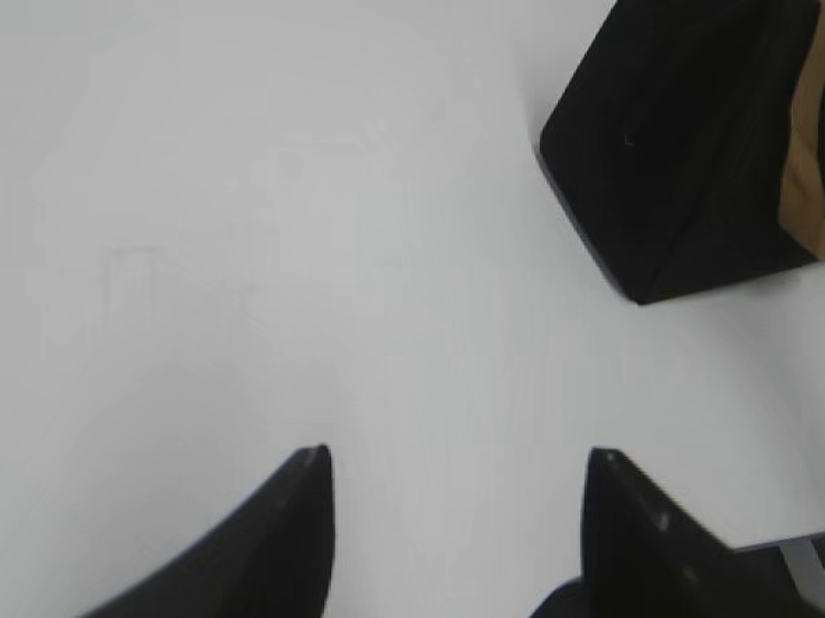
Q1. Along the gripper's pointing direction, would the bag at pixel x=710, y=155 lie beyond a 5 inches advance? Yes or no?
A1. Yes.

Q2. Is it an upward or downward move in the gripper's image to point at the bag at pixel x=710, y=155?
A2. Up.

Q3. Q: lateral offset of the bag at pixel x=710, y=155 from the end effector's fingertips.
A3. Right 4.6 inches.

